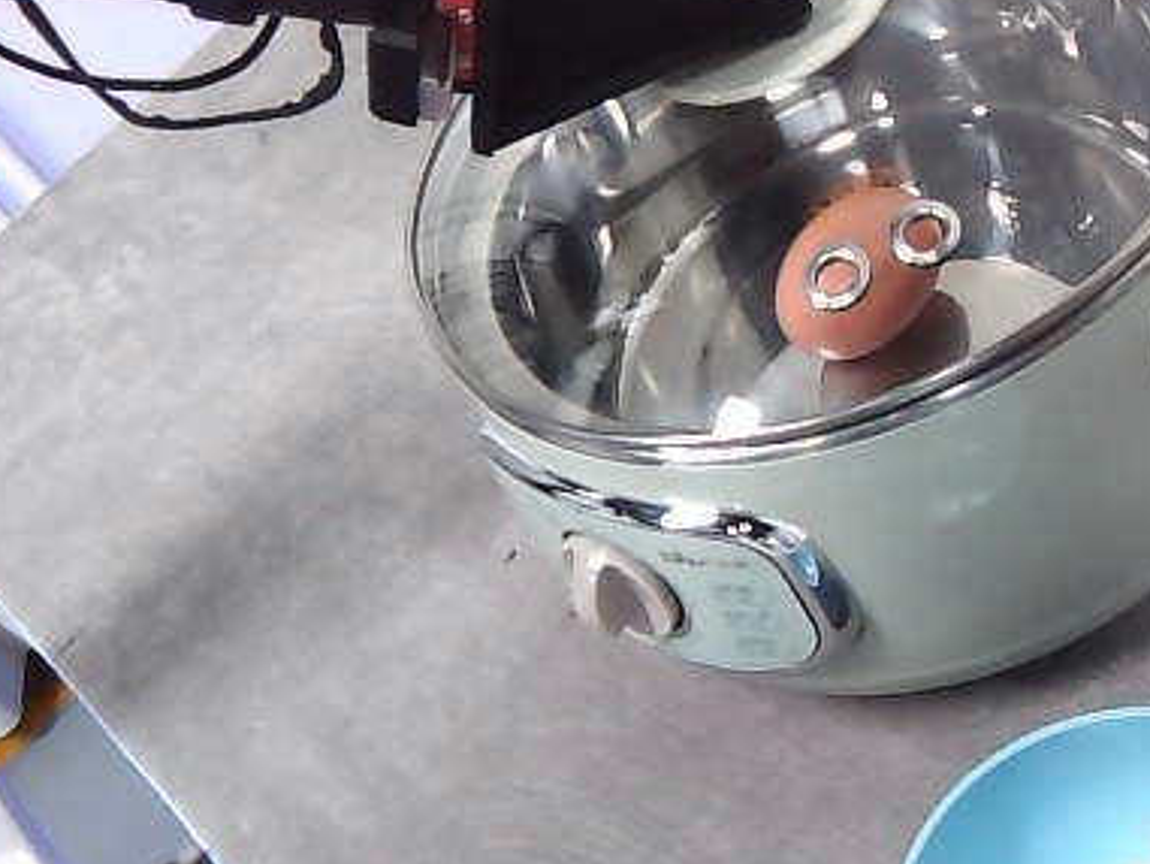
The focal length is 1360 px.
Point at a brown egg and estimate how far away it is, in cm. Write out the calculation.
Position in the image: (858, 267)
Opposite edges: (821, 353), (898, 189)
Size in the image = √((898 − 821)² + (353 − 189)²) = 181 px
Real size ≈ 4.2 cm
Depth = focal length × real size / size in the image = 1360 × 4.2 / 181 = 31.6 cm
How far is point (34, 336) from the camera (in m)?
0.732
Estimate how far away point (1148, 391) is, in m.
0.324
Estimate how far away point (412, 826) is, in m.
0.468
